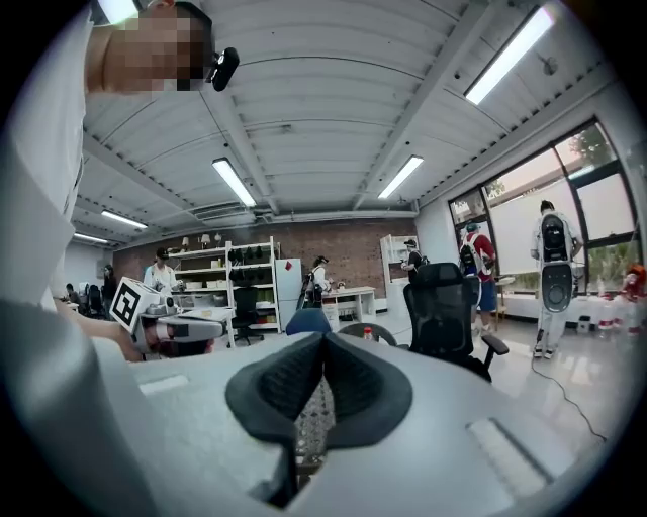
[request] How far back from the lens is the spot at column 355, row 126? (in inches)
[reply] 60.0 inches
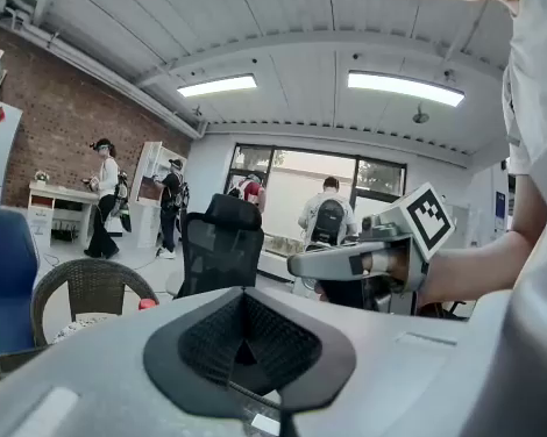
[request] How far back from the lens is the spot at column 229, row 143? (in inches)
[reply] 141.8 inches
